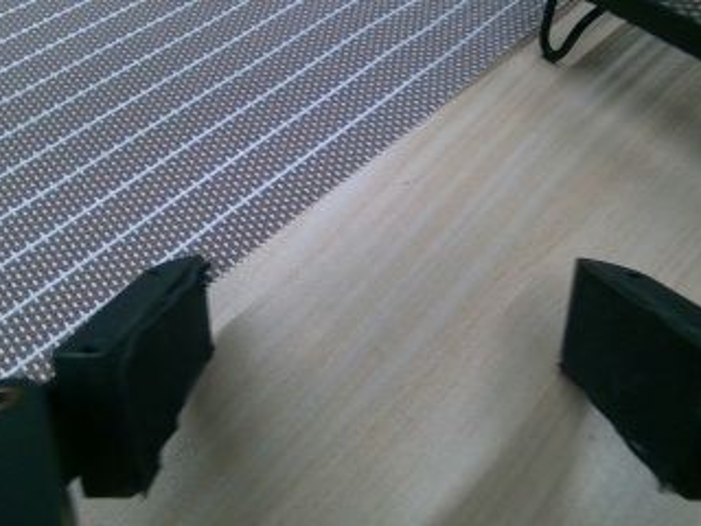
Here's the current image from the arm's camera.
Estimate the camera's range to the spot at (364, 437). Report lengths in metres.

0.093

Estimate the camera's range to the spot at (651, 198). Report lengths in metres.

0.121

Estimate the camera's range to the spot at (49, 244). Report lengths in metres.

0.113

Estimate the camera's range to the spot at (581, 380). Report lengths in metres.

0.088

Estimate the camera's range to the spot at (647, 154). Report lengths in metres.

0.128

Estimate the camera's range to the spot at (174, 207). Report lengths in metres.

0.119

